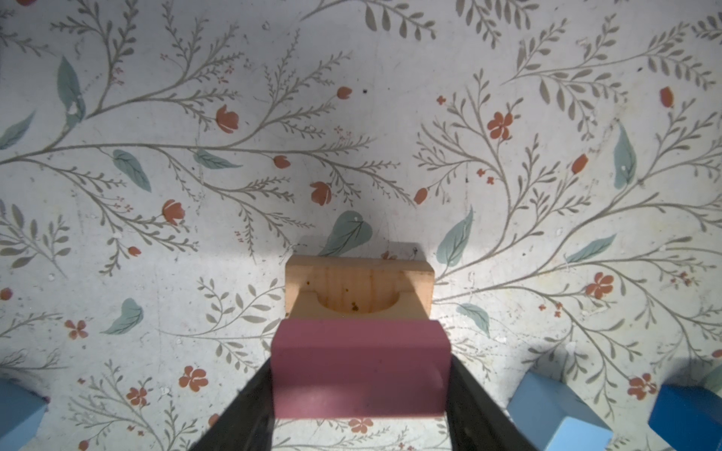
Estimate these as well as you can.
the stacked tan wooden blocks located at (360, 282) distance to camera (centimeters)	12.7
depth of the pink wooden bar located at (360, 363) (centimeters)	8.5
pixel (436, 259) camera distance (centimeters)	14.1
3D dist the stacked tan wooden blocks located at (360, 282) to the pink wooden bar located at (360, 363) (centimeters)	4.6
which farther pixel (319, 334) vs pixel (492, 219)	pixel (492, 219)
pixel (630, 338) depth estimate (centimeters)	15.4
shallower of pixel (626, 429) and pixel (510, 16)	pixel (510, 16)
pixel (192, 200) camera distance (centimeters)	13.1
